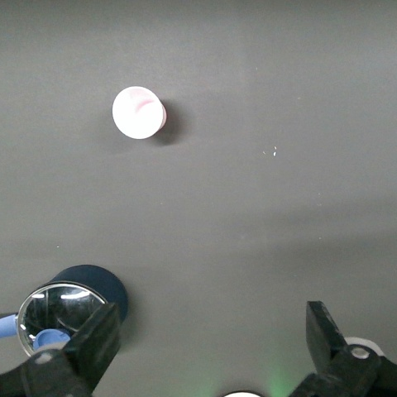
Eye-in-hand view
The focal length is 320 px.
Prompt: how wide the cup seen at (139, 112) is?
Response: Approx. 81mm.

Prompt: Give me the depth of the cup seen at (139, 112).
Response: Approx. 504mm.

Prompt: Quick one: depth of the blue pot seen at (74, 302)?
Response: Approx. 557mm.

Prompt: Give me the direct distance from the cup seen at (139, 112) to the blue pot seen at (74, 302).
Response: Approx. 345mm.

